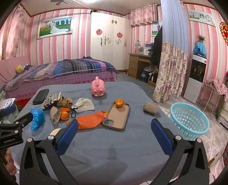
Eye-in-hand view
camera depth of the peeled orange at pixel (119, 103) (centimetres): 35
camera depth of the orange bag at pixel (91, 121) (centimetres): 27
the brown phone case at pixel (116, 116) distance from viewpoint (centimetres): 32
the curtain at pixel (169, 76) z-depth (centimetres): 113
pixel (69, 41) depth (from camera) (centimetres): 235
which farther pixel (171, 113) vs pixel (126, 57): pixel (126, 57)
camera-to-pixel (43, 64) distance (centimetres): 216
